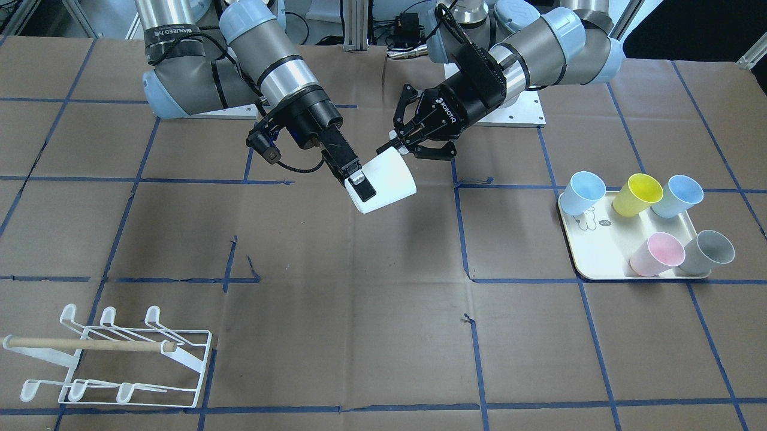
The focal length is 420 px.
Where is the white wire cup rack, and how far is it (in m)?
(177, 378), 0.746 m
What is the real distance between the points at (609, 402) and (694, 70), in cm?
103.4
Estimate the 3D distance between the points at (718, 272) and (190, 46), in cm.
111.0
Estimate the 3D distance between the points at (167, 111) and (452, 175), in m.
0.612
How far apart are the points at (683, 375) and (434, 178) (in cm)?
62.8
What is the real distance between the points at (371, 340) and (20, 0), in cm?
287.8
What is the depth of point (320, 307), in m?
0.824
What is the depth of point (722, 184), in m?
1.028
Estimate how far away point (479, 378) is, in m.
0.772
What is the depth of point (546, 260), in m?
0.902
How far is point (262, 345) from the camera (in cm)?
78.2
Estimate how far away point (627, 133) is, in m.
1.093
